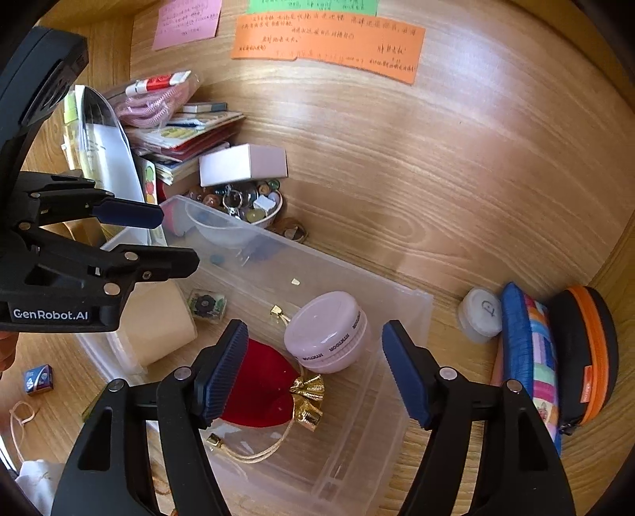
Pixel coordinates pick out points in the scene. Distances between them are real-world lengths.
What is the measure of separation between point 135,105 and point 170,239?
0.583 ft

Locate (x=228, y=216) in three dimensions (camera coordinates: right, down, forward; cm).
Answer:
(-7.5, -4.1, 20.2)

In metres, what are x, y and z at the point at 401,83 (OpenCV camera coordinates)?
(0.080, -0.165, 0.170)

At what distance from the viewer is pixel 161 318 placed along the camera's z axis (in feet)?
0.471

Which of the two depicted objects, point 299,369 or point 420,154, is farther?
point 420,154

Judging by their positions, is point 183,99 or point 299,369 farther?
point 183,99

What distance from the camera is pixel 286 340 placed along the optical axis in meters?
0.173

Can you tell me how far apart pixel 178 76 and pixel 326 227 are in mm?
270

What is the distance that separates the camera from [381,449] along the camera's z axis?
147 millimetres

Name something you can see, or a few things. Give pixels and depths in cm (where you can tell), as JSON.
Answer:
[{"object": "clear plastic bin", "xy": [357, 270]}, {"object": "pink round jar", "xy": [326, 337], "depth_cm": 15.4}, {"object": "beige cup", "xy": [155, 325], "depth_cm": 13.9}, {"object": "small patterned packet", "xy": [206, 303], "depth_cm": 20.3}, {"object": "white round pot", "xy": [480, 313], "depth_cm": 22.7}, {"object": "red drawstring pouch", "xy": [258, 389], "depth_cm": 14.8}]

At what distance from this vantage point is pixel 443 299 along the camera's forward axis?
0.892 feet

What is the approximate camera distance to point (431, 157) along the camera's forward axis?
202mm

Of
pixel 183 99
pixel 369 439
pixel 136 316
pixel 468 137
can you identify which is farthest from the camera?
pixel 183 99

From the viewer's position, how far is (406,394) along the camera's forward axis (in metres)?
0.076

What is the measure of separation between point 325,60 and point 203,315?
0.881 feet

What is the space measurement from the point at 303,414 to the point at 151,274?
124 mm

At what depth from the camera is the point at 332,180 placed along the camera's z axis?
0.261 m

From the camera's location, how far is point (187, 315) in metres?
0.158
